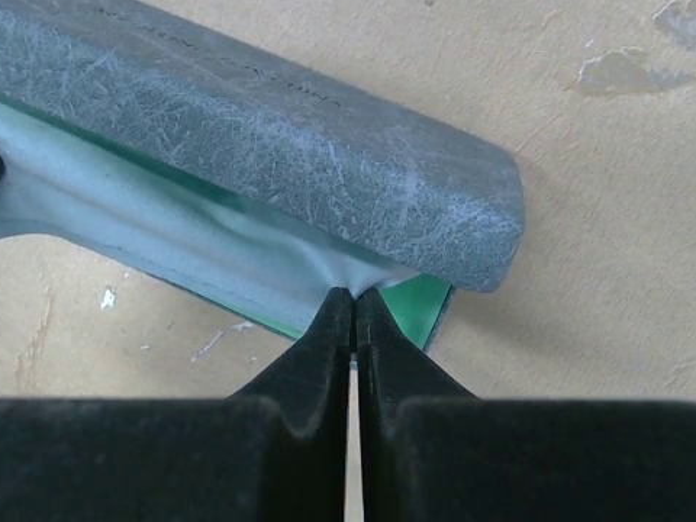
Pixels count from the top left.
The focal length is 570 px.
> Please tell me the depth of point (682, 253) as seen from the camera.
Roughly 178 mm
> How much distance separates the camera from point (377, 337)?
Roughly 108 mm
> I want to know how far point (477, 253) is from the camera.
Roughly 108 mm
